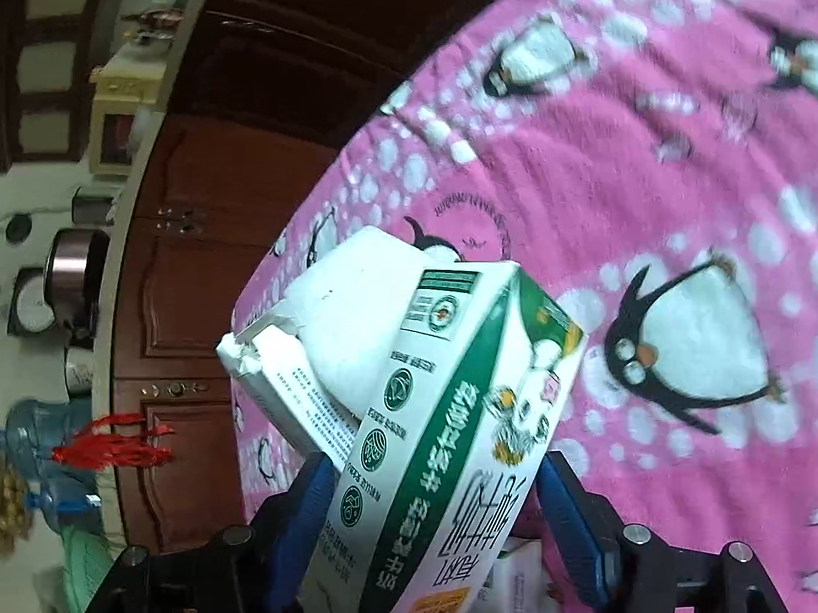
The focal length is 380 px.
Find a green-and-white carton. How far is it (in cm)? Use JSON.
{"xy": [457, 449], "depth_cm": 8.6}
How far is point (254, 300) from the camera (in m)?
0.40
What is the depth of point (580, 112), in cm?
11.1
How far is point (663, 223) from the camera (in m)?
0.09
